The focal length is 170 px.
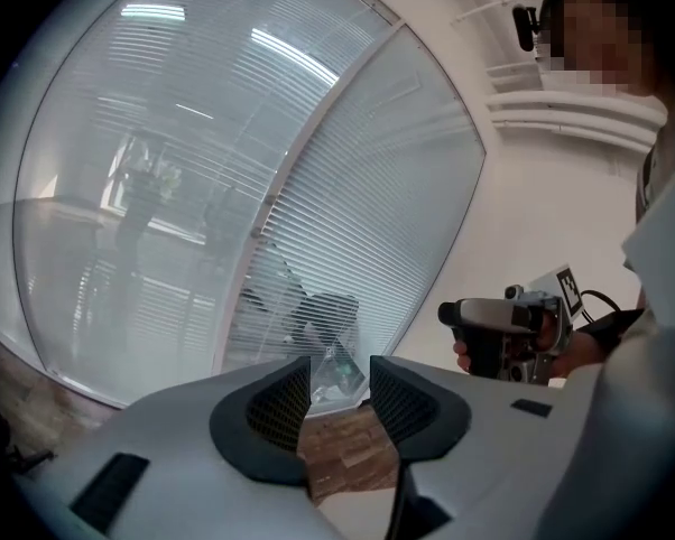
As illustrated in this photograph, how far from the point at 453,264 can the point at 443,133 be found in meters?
0.841

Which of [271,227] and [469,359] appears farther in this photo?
[271,227]

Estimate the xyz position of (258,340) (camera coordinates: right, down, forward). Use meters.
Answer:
(-0.331, 0.291, 0.640)

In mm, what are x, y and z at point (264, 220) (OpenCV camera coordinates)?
(-225, -154, 489)

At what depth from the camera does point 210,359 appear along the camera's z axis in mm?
549

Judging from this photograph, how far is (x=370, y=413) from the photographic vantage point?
1.205m

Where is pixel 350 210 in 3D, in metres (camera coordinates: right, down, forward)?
(0.050, -0.236, 0.643)

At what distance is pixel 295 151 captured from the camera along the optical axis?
45.3cm

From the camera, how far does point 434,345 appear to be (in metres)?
1.043

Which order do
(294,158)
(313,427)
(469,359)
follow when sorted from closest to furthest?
(469,359) < (294,158) < (313,427)

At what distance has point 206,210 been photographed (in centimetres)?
40.9

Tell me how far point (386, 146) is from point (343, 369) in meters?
1.214

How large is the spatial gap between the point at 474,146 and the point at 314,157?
122.6 centimetres

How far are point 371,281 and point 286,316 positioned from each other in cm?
42.8

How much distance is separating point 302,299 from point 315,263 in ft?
0.520

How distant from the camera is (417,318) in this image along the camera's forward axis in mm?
1129

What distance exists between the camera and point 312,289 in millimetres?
684

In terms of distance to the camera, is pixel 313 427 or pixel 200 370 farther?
pixel 313 427

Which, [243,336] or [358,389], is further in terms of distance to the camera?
[358,389]

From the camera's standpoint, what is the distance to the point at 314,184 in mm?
553

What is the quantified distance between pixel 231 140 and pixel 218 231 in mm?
268

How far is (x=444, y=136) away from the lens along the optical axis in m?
0.712

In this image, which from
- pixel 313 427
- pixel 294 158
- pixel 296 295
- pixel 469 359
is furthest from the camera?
pixel 313 427
